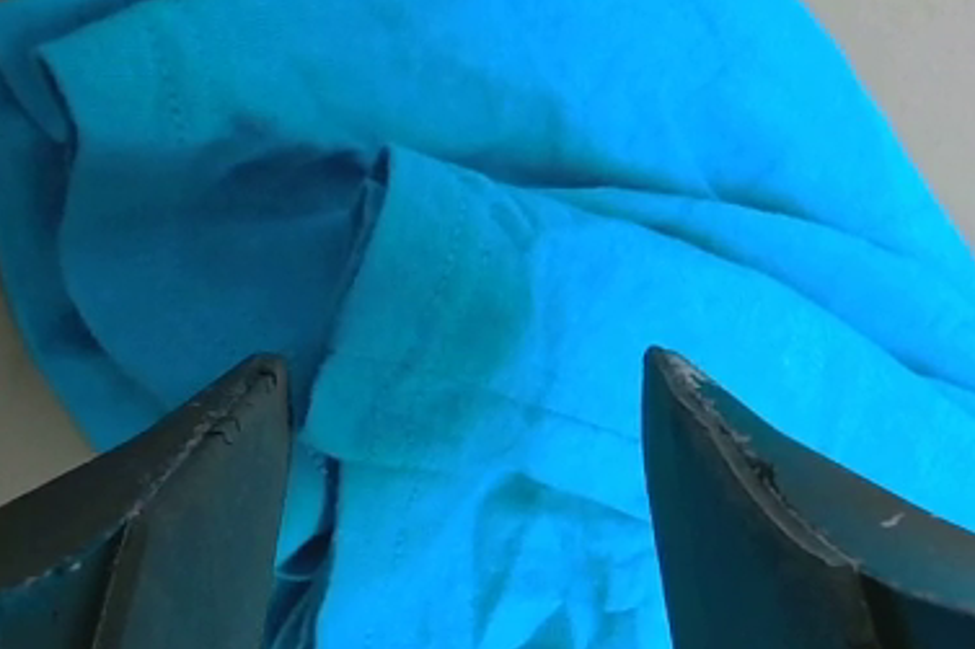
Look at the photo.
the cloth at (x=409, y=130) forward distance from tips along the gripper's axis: 0.050 meters.
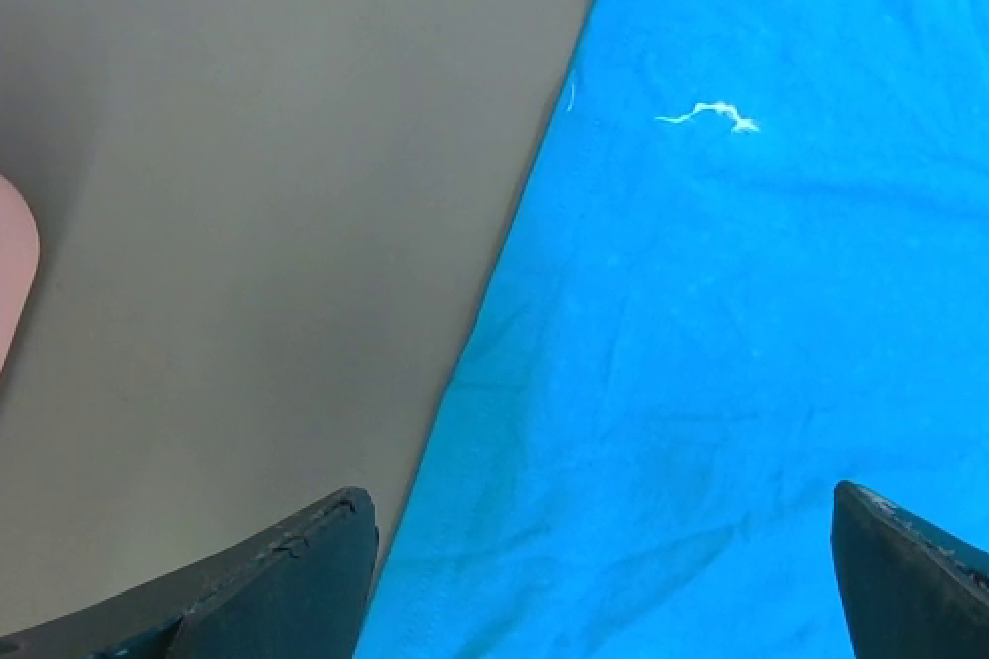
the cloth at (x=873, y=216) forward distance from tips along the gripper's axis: 0.138 meters.
